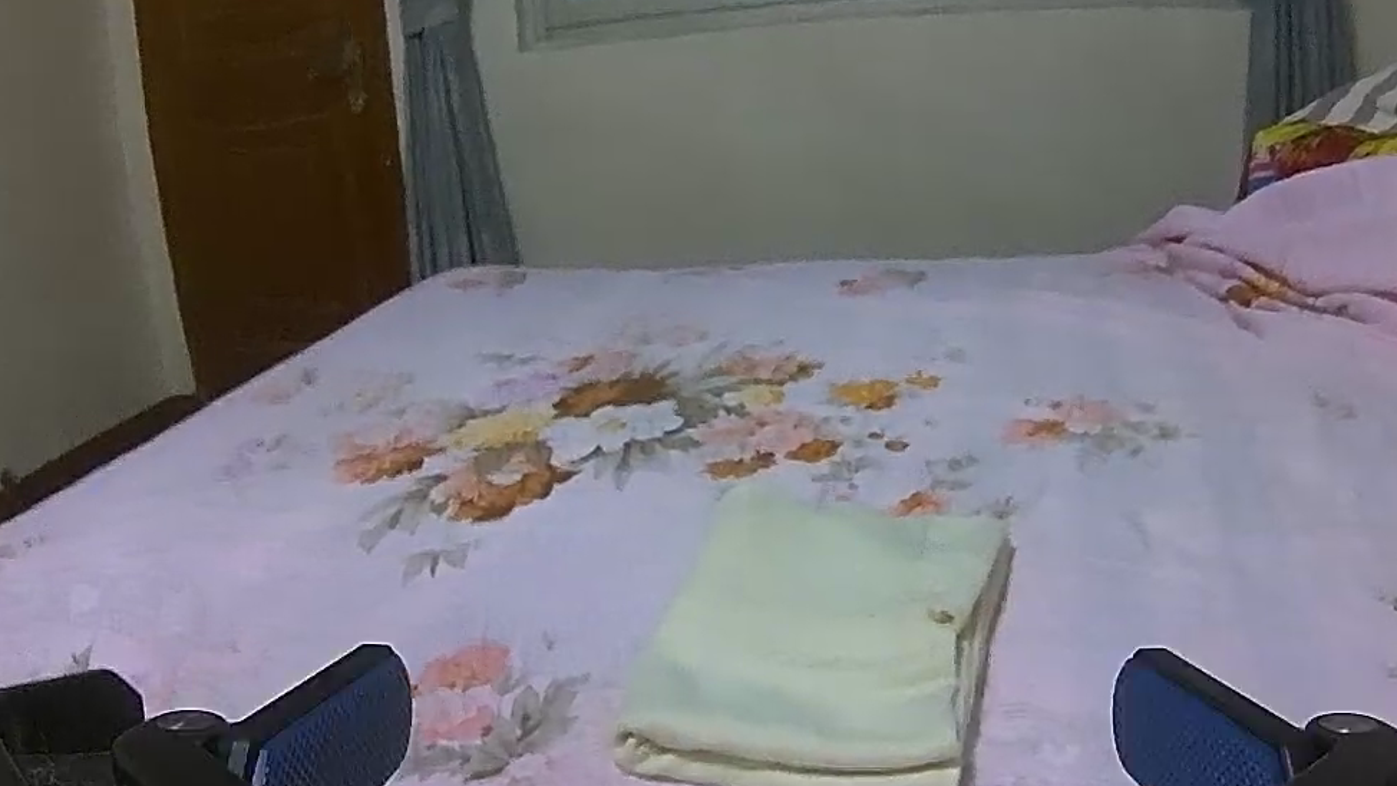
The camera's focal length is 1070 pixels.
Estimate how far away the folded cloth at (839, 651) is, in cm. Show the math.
Actual size ≈ 18.9 cm
Endpoints: (656, 627), (987, 672)
Size in pixels = √((987 − 656)² + (672 − 627)²) = 334 px
Depth = focal length × actual size / size in pixels = 1070 × 18.9 / 334 = 60.5 cm
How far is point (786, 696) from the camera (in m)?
0.545
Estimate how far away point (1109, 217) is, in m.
2.106
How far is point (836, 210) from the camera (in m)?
2.208
